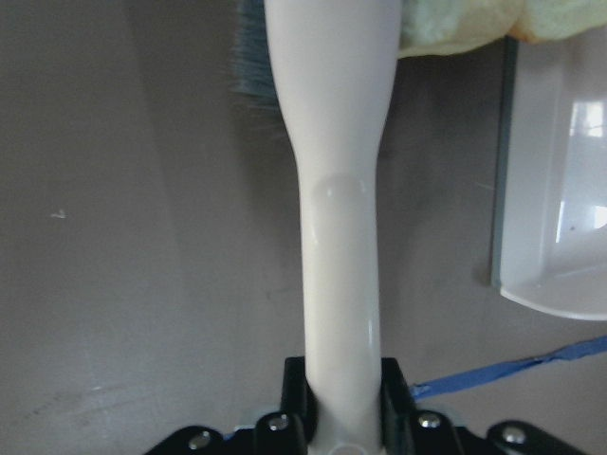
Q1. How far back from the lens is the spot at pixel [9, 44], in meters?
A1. 0.150

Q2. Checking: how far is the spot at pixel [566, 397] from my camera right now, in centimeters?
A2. 23.4

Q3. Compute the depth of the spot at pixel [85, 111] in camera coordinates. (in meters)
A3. 0.159

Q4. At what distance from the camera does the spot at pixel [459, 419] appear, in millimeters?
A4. 218

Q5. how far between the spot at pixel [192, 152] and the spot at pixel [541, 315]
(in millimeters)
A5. 183

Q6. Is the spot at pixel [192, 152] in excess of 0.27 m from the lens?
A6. no

